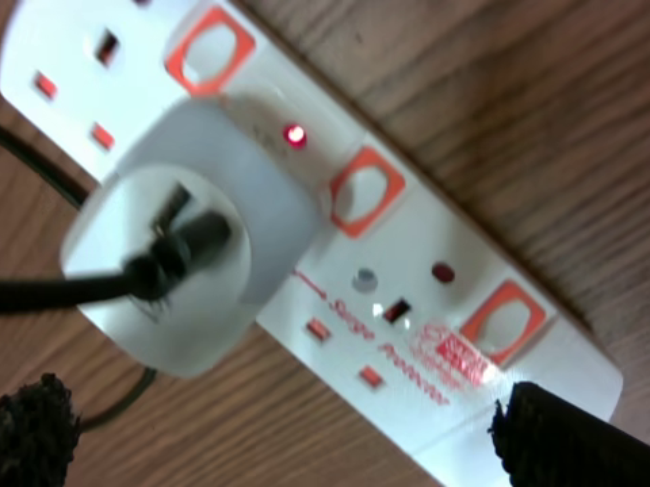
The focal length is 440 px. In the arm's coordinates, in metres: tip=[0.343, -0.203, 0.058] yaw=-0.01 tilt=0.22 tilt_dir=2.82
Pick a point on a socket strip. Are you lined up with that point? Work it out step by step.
Socket strip: pixel (405, 311)
Spot straight below the gripper: (323, 311)
Gap right in the picture ≈ 0.024 m
Gap up in the picture ≈ 0.003 m
Picture right, in the arm's axes = (cos(yaw), sin(yaw)) = (cos(-0.01), sin(-0.01)) = (1.000, -0.010)
Picture up, in the arm's axes = (-sin(yaw), cos(yaw)) = (0.010, 1.000)
Move = gap right · picture right + gap up · picture up = 0.024 · (1.000, -0.010) + 0.003 · (0.010, 1.000) = (0.024, 0.003) m
New position = tip + move = (0.343, -0.203) + (0.024, 0.003) = (0.367, -0.200) m
Distance to move = √(0.024² + 0.003²) = 0.024 m
Lined up (within 0.02 m)? 0.024 ≥ 0.02, so no
